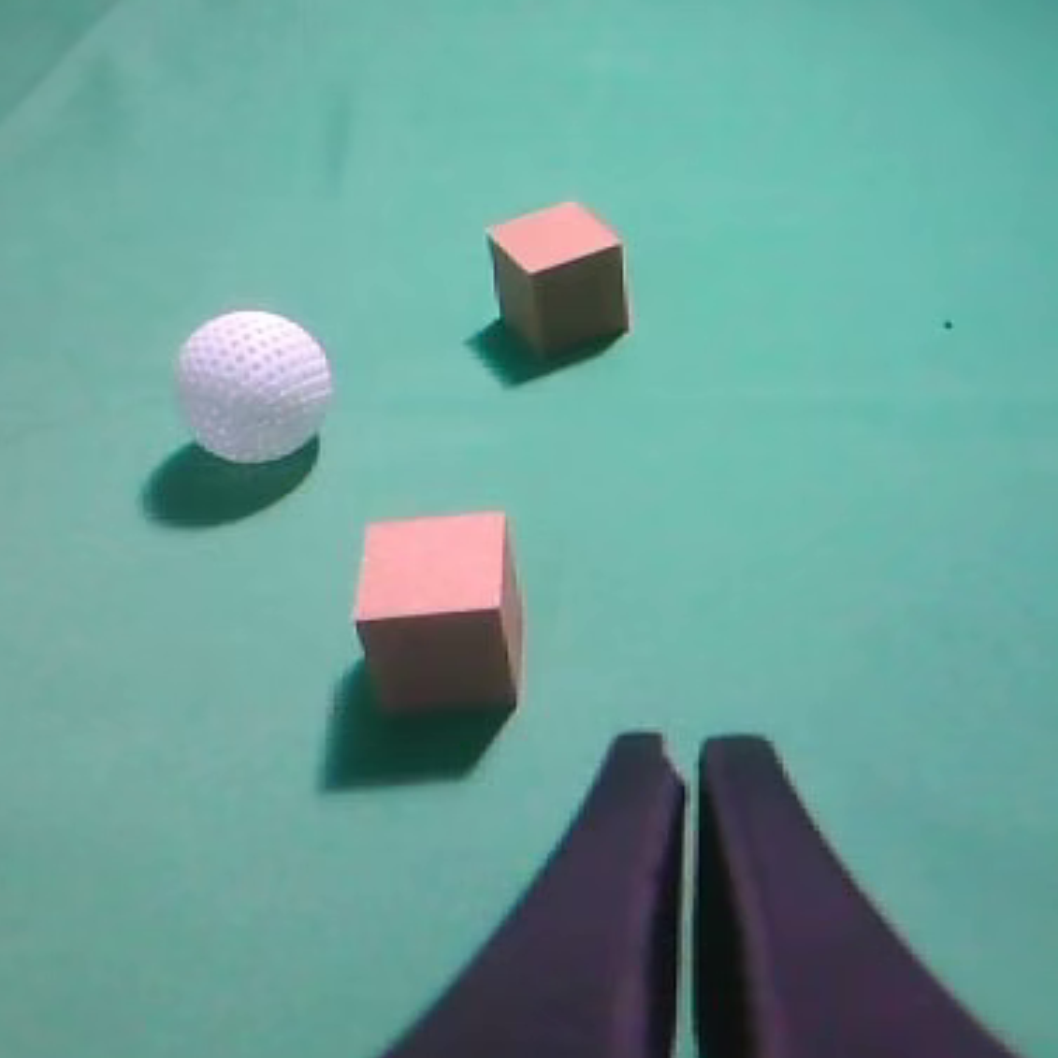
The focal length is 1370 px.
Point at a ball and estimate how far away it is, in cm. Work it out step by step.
Location: (256, 385)
Opposite edges: (178, 388), (332, 388)
Apparent size = 332 - 178 = 154 px
Real size: about 3.8 cm
Depth = focal length * real size / apparent size = 1370 * 3.8 / 154 = 33.8 cm
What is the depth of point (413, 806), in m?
0.278
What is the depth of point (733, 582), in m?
0.323
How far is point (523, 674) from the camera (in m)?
0.305
